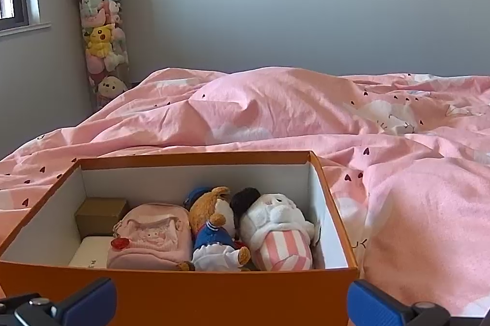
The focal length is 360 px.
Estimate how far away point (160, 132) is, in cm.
73.9
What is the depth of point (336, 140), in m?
0.60
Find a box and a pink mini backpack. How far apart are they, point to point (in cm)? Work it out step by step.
Box: pixel (176, 319), depth ≈ 25.7 cm
Pink mini backpack: pixel (152, 239), depth ≈ 38.2 cm
Offset across the image ≈ 6.4 cm
Depth offset = 38.2 − 25.7 = 12.5 cm
Total distance = √(offset across the image² + depth offset²) = √(6.4² + 12.5²) = 14.0 cm
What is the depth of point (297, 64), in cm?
197.9
